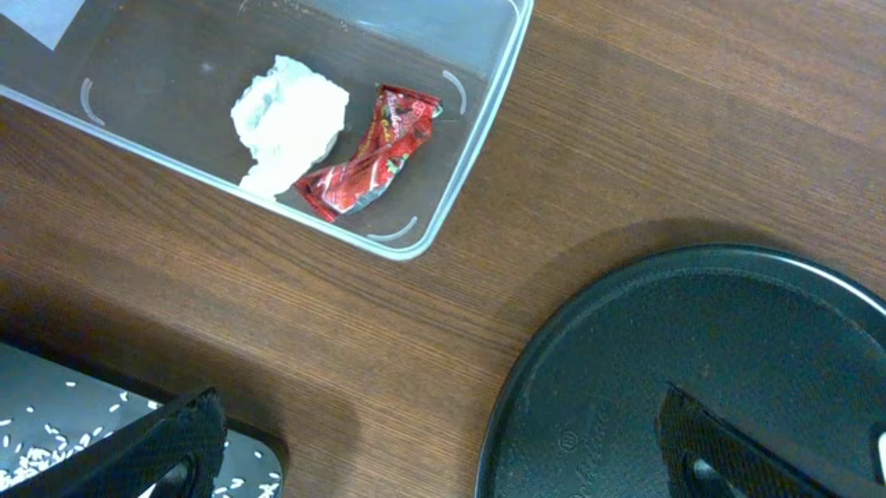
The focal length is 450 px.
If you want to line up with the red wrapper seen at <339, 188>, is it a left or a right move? Left.
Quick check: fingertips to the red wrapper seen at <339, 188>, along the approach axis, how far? Around 0.214 meters.
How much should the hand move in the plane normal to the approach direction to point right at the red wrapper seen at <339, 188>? Left by 0.069 meters, then down by 0.022 meters.
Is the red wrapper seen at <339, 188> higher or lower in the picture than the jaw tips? Higher.
